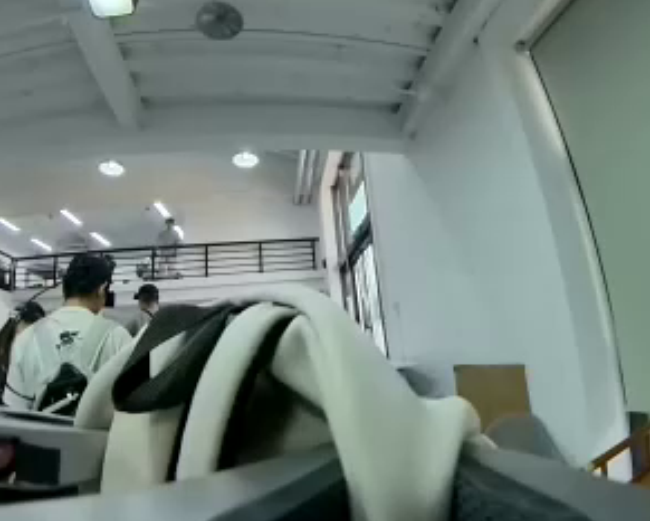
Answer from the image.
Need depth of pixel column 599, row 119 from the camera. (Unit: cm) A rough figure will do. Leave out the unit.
104

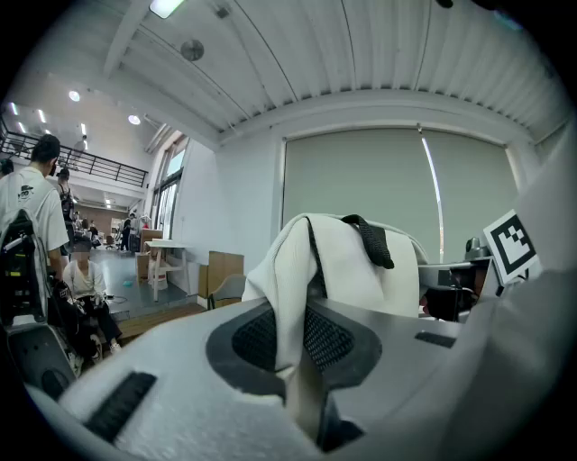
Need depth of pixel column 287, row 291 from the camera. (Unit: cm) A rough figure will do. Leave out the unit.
9

